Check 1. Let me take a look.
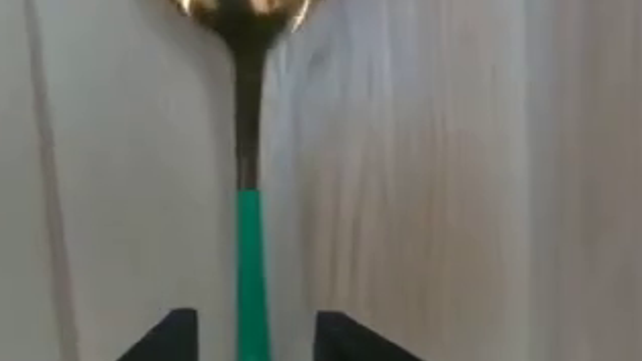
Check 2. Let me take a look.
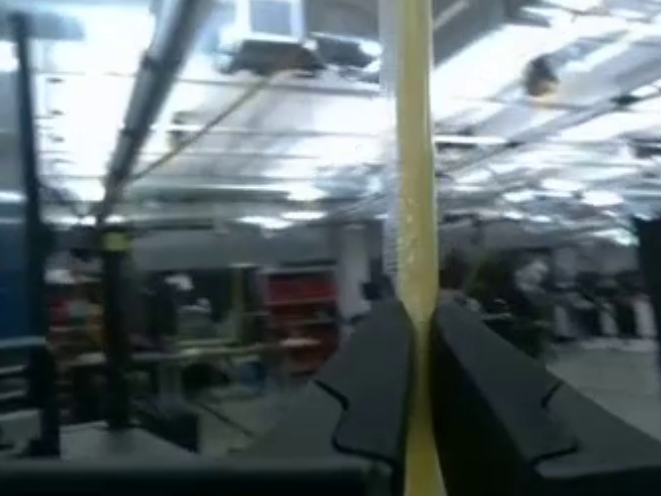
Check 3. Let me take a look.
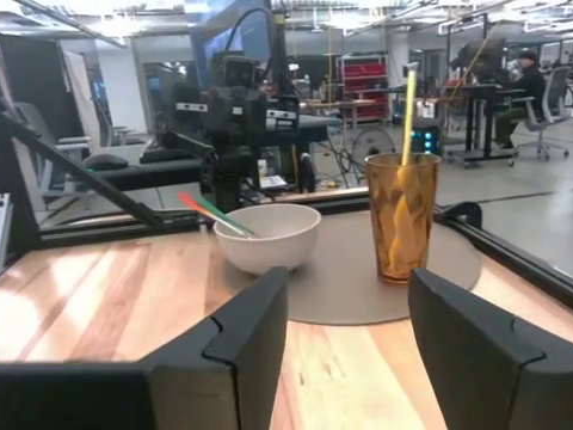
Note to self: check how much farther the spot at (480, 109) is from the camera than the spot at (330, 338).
approximately 4304 mm
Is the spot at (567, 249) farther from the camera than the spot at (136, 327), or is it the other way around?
the spot at (567, 249)
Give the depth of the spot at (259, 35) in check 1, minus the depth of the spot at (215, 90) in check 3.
-436 mm
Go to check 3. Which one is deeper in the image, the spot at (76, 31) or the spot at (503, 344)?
the spot at (76, 31)
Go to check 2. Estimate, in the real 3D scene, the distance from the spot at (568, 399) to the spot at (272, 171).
approximately 5037 mm
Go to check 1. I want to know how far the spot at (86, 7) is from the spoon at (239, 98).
approximately 31 mm
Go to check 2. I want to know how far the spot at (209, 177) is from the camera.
approximately 4986 mm
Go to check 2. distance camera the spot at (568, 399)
approximately 71 mm
